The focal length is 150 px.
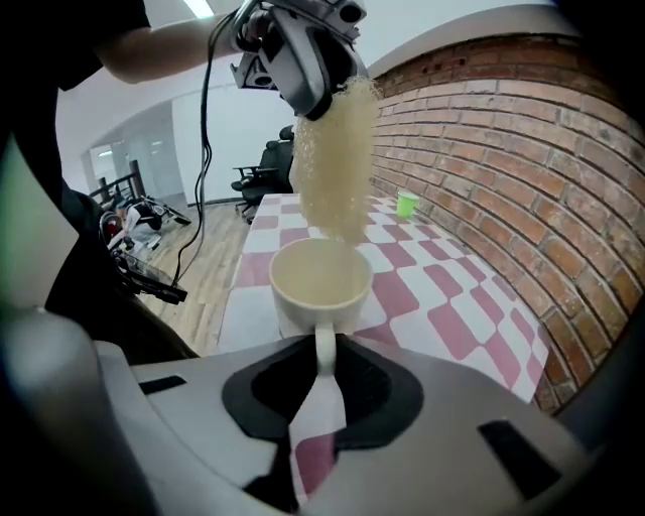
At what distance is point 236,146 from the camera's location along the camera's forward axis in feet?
6.96

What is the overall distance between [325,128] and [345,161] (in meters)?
0.03

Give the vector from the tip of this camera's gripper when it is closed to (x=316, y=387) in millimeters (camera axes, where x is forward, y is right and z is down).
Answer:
(16, 0, 71)

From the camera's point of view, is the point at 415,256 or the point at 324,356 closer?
the point at 324,356

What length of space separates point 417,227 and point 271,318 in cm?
49.4

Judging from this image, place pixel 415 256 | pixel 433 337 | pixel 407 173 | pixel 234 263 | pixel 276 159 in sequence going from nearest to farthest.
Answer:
pixel 433 337, pixel 415 256, pixel 407 173, pixel 234 263, pixel 276 159

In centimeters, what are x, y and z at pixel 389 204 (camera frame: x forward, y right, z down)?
(62.2, 28.6, -24.5)

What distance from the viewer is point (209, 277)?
118.0cm

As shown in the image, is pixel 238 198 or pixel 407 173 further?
pixel 238 198

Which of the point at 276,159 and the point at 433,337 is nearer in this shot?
the point at 433,337

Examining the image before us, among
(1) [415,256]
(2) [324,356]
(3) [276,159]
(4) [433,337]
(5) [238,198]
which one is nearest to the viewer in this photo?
(2) [324,356]

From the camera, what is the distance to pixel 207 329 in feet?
2.74

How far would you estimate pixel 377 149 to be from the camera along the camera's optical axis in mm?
792

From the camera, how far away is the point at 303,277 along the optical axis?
14.9cm

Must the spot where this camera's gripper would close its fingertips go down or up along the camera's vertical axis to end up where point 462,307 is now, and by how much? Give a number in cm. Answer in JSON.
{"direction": "down", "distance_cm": 3.0}

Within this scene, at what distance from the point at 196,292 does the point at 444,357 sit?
152.6 cm

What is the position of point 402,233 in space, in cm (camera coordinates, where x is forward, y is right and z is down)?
(39.9, 22.0, -7.4)

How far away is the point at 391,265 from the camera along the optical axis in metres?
0.28

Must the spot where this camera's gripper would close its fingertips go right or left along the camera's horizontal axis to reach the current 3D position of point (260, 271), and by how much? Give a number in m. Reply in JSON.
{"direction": "left", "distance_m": 0.100}

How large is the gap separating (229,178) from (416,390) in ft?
11.07

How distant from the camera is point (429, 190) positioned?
0.50m

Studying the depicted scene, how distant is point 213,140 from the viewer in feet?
6.37

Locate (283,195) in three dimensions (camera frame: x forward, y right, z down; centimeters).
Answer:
(59.1, -16.9, -26.7)

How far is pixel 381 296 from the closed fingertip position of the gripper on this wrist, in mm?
146

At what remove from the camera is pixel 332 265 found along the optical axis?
0.483 ft

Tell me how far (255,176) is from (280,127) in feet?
4.16

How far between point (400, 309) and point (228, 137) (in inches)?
132.71
